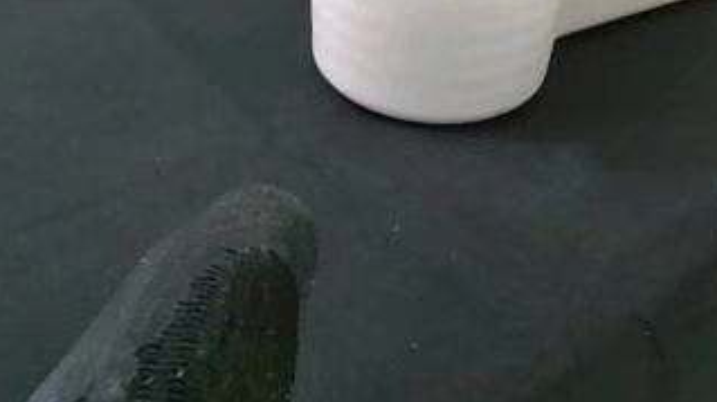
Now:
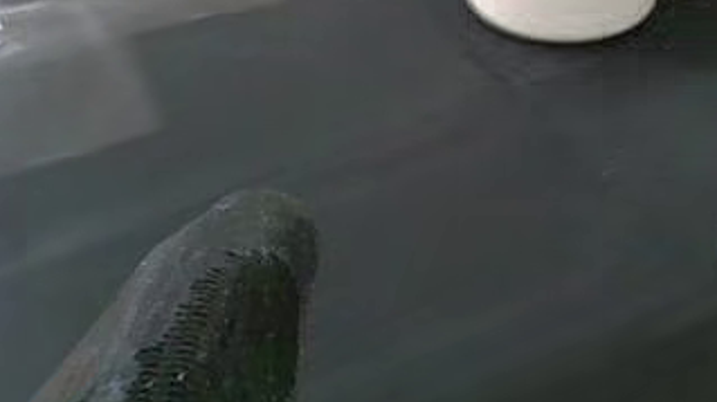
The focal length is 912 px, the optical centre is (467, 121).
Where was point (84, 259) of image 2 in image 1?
out of view
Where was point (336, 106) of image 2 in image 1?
[43, 162]
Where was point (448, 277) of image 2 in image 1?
hidden
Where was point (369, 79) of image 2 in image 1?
[91, 125]
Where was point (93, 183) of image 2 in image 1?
out of view
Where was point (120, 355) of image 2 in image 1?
on the gripper
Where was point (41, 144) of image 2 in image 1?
out of view
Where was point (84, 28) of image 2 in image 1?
out of view
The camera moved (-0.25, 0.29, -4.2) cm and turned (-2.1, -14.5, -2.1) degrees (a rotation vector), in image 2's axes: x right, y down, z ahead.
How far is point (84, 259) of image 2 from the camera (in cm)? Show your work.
Match in image 1: out of view, so can't triangulate
Depth ≈ 19.1 cm
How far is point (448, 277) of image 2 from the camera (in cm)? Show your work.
Match in image 1: hidden, so can't triangulate
Depth ≈ 18.8 cm
